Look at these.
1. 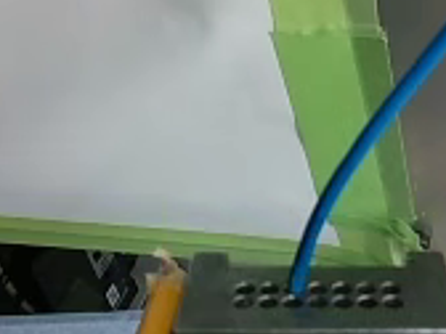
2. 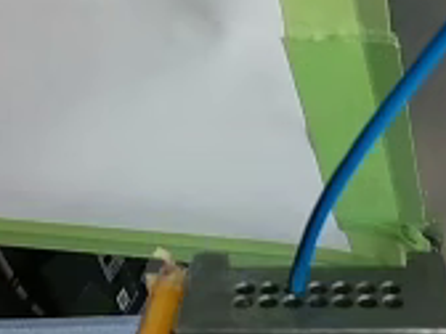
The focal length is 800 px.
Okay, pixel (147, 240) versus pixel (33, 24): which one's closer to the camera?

pixel (33, 24)

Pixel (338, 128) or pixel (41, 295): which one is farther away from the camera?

pixel (41, 295)

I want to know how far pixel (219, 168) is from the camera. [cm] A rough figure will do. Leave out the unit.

37

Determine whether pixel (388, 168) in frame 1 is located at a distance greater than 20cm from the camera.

Yes

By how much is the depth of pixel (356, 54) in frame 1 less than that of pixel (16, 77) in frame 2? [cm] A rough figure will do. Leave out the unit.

10

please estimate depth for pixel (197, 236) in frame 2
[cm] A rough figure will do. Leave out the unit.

42

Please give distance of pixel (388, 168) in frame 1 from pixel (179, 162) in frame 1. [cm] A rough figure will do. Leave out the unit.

10

